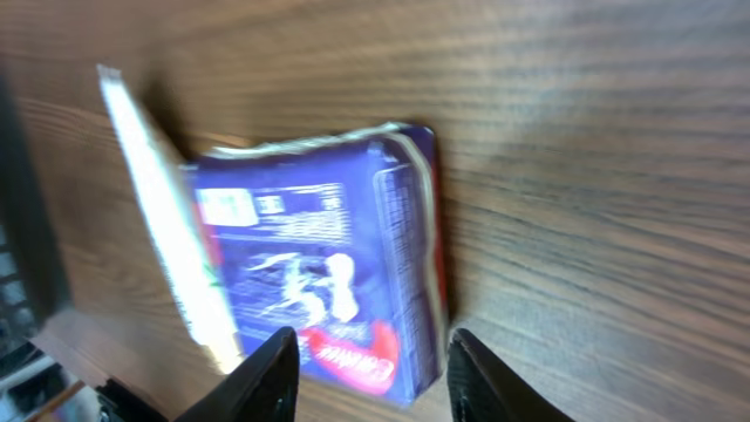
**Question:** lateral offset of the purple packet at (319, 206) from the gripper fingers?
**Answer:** 0.9in to the left, roughly.

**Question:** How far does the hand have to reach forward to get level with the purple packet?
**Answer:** Around 2.9in to go.

